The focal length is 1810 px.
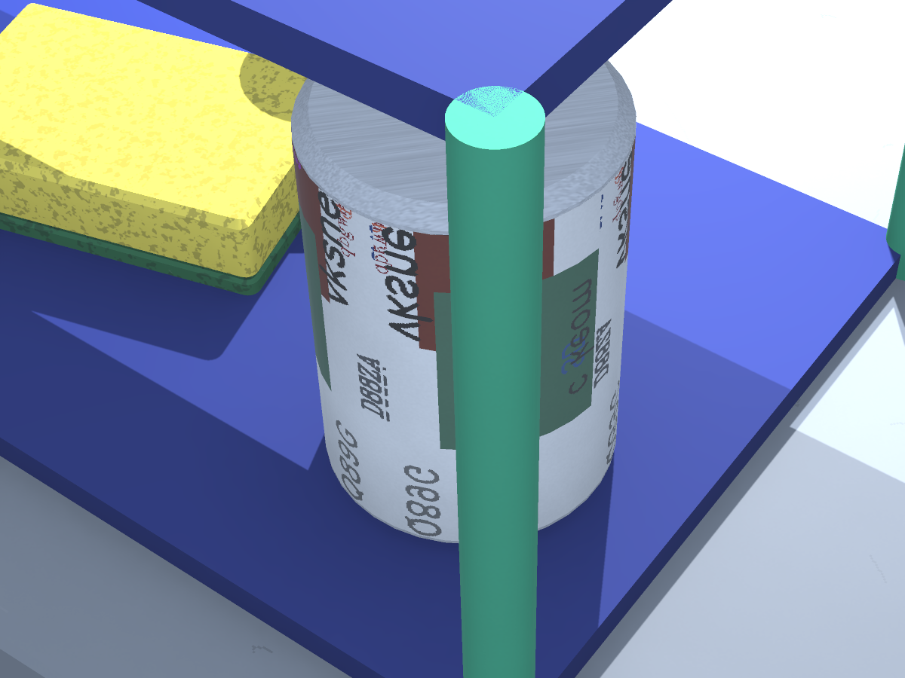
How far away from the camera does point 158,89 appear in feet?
1.713

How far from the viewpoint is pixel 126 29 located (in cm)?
54.3

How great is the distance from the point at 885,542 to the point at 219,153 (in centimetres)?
20.7

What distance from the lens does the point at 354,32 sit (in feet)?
0.941

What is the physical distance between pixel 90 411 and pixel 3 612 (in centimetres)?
6.0

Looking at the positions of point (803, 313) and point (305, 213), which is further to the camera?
point (803, 313)

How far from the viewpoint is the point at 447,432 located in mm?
406

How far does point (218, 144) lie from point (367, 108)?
5.13 inches

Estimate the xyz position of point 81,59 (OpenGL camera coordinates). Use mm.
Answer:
(-110, 82, -533)

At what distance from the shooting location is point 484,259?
282 mm

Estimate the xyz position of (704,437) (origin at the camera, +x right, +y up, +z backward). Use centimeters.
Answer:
(6.4, -2.5, -46.2)

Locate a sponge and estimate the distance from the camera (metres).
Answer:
[147, 148], 0.504 metres

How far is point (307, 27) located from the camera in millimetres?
288

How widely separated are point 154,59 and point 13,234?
6.6 cm

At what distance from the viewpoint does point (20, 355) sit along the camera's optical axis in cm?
48.8

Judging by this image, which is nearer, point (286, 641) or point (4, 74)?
point (286, 641)

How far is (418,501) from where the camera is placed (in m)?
0.426

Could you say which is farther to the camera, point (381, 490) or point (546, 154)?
point (381, 490)
